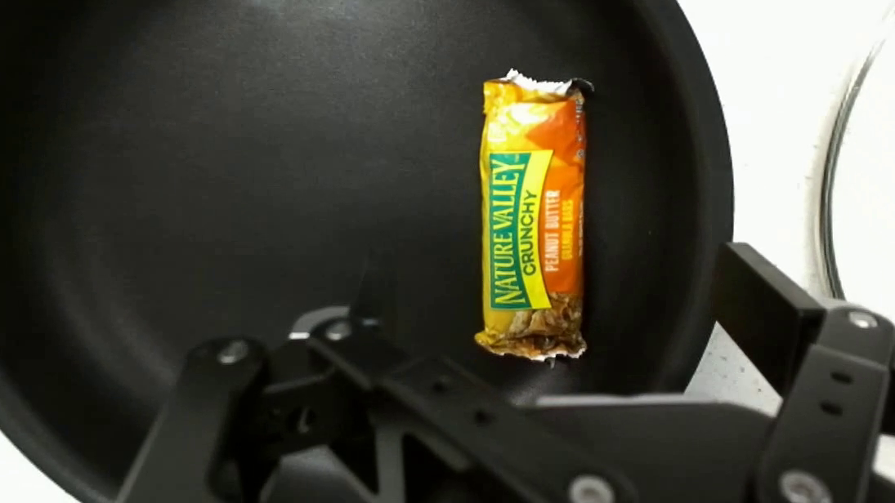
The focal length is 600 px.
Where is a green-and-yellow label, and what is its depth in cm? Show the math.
Position in the image: (519, 166)
Edge pixels: (519, 309), (520, 153)
Span in the image = √((520 - 519)² + (309 - 153)²) = 156 px
Actual span ≈ 6.5 cm
Distance = focal length · actual span / span in the image = 600 · 6.5 / 156 = 25.0 cm
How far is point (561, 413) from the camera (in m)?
0.092
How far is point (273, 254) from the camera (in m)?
0.262
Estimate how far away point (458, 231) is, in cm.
26.1
